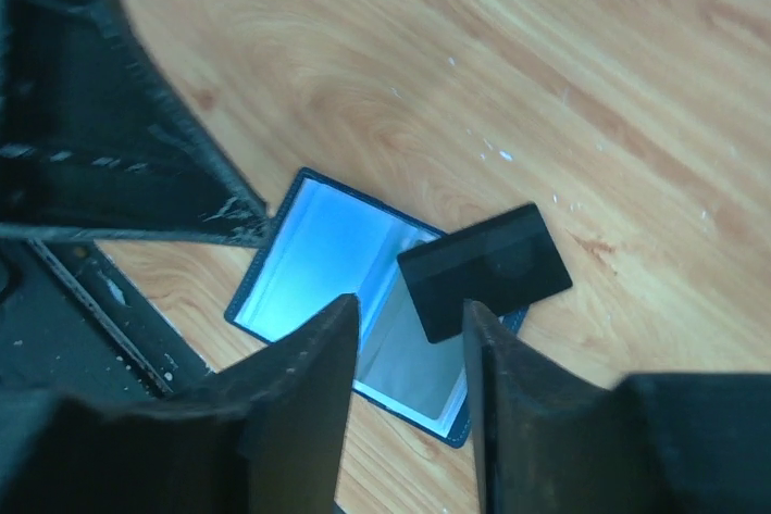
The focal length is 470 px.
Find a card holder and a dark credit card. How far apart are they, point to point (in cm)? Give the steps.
Card holder: at (342, 234), depth ≈ 26.9 cm
Dark credit card: at (492, 264), depth ≈ 26.0 cm
Offset across the image ≈ 8.7 cm
Depth offset = 26.9 - 26.0 = 0.9 cm
Straight-line distance = sqrt(offset across the image^2 + depth offset^2) = sqrt(8.7^2 + 0.9^2) = 8.7 cm
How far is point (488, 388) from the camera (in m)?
0.11
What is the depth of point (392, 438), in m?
0.26
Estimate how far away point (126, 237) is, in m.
0.15
